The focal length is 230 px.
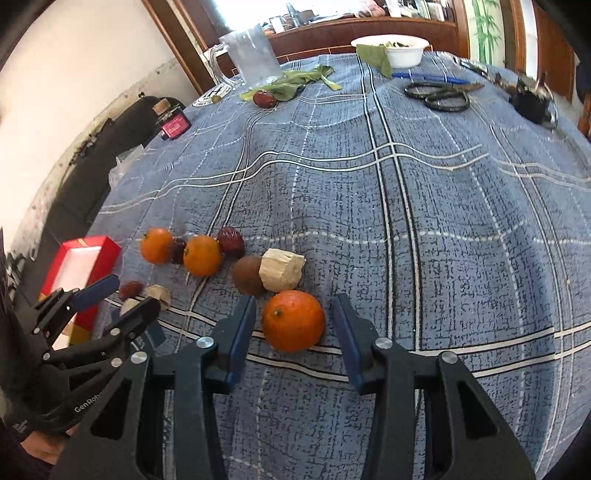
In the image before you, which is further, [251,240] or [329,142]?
[329,142]

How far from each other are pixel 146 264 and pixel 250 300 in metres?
0.167

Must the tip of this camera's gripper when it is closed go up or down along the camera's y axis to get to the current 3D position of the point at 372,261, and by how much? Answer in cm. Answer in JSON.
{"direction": "up", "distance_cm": 2.6}

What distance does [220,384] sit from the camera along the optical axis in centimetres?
6.2

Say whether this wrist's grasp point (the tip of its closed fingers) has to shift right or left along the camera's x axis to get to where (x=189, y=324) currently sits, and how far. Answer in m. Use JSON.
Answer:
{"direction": "left", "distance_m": 0.078}

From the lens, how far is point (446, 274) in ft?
0.360

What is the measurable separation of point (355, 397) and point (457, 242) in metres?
0.110

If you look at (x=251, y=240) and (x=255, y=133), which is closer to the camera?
(x=251, y=240)

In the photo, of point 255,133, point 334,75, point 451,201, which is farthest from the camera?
point 334,75

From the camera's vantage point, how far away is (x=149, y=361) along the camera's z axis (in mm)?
62

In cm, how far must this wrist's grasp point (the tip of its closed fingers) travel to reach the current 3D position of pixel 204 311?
6.9

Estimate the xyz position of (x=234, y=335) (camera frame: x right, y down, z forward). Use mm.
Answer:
(-23, 36, 82)

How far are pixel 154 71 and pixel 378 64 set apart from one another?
1.582 meters

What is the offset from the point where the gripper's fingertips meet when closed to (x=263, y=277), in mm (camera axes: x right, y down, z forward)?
(-18, -17, 1)

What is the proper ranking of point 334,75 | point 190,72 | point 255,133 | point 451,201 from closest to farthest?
point 451,201 → point 255,133 → point 334,75 → point 190,72

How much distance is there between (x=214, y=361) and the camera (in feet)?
0.230

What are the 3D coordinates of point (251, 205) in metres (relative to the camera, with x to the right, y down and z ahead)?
(-0.036, -0.034, 0.197)

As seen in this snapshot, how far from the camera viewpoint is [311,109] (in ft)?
0.859

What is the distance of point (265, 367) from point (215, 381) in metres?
0.060

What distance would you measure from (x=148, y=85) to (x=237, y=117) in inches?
55.11

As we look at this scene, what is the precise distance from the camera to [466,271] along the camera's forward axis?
0.106 metres

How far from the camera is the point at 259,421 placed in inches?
3.85

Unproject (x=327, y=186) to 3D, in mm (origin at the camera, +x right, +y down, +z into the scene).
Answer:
(27, -45, 174)

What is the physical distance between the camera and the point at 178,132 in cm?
39.0

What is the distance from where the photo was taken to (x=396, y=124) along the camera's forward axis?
18.3cm

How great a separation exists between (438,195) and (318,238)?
3.71 inches

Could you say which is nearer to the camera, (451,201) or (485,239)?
(485,239)
